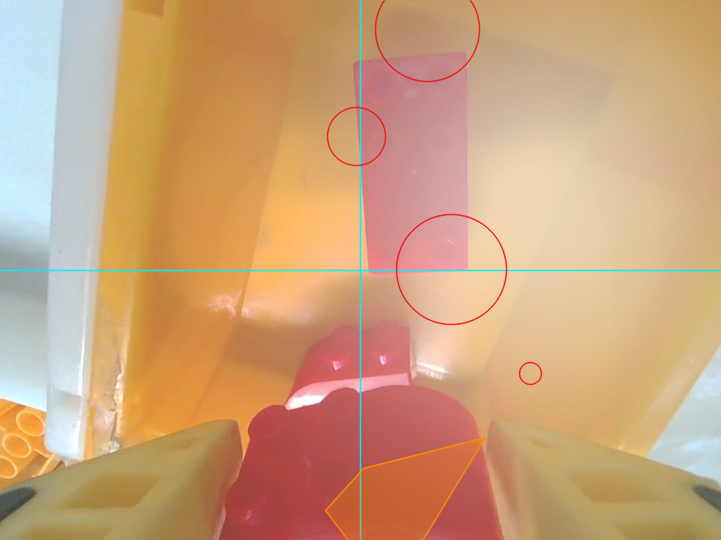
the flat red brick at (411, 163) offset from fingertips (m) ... right by 0.01 / up by 0.05 / forward by 0.06
